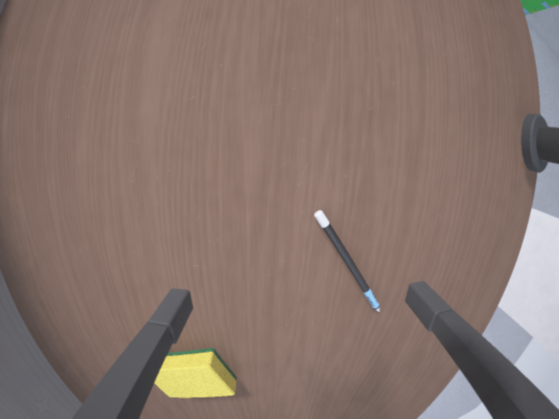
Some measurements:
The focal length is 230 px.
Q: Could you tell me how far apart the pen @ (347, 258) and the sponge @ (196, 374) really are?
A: 0.226 m
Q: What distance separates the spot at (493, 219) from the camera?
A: 0.223 m
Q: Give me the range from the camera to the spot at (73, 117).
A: 0.167 m
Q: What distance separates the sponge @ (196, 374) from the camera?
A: 0.221 m
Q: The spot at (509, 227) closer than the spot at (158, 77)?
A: no
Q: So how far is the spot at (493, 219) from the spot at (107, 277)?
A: 0.498 m
